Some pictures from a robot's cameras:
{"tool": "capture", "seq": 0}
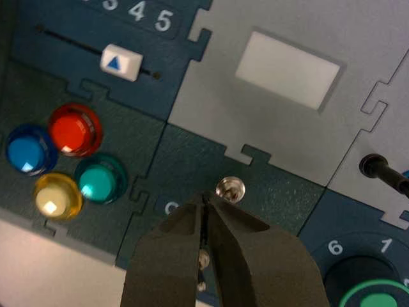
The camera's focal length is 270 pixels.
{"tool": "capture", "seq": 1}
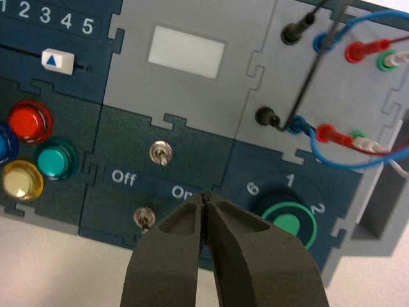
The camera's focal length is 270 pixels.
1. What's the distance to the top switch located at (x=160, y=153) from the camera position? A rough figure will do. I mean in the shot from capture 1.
About 20 cm
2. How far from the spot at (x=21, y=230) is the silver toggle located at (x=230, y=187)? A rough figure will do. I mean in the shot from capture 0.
About 15 cm
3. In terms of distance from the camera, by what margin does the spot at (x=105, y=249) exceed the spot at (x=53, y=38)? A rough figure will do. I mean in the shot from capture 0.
About 4 cm
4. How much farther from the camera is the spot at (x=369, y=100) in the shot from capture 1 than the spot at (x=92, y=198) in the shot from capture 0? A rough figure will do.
4 cm
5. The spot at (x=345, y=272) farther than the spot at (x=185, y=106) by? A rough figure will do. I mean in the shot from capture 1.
About 4 cm
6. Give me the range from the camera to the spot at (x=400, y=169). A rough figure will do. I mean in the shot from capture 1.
About 21 cm
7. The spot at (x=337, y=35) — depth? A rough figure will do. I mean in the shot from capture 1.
About 18 cm
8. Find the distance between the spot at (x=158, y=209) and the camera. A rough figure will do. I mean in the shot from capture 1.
About 21 cm
